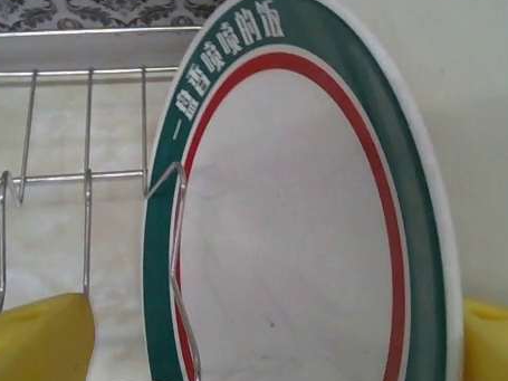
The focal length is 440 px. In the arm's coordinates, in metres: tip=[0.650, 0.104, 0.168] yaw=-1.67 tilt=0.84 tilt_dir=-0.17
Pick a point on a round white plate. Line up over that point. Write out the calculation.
Round white plate: at (299, 245)
Going straight down, the gripper lands at: (239, 321)
Error right in the picture ≈ 0.020 m
Error up in the picture ≈ 0.024 m
Picture right, in the arm's axes = (cos(yaw), sin(yaw)) = (cos(-1.67), sin(-1.67)) = (-0.099, -0.995)
Picture up, in the arm's axes = (-sin(yaw), cos(yaw)) = (0.995, -0.099)
Move = error right * picture right + error up * picture up = 0.020 * (-0.099, -0.995) + 0.024 * (0.995, -0.099) = (0.022, -0.022) m
New position = tip + move = (0.650, 0.104) + (0.022, -0.022) = (0.672, 0.082) m
Distance to move = sqrt(0.022^2 + (-0.022)^2) = 0.031 m
Lined up before the move (within 0.02 m)? 0.031 >= 0.02, so no
